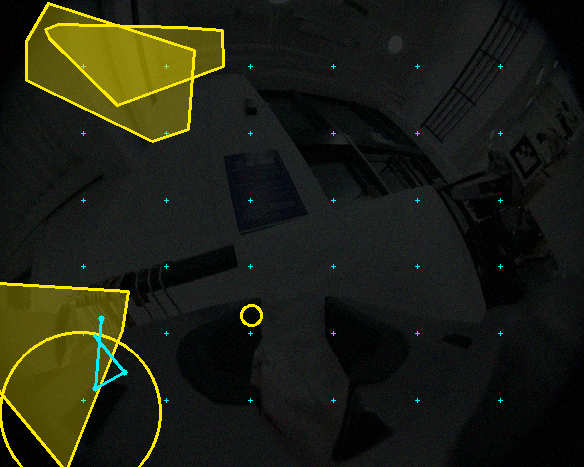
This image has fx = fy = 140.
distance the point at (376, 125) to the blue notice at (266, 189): 351.7 centimeters
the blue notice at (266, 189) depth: 62.1 centimeters
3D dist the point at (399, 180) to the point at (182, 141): 235.2 centimeters
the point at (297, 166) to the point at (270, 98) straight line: 264.1 centimeters
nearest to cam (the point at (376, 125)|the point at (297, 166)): The point at (297, 166)
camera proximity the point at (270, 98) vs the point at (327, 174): The point at (327, 174)
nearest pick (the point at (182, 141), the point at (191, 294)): The point at (191, 294)
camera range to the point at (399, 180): 159.1 centimeters
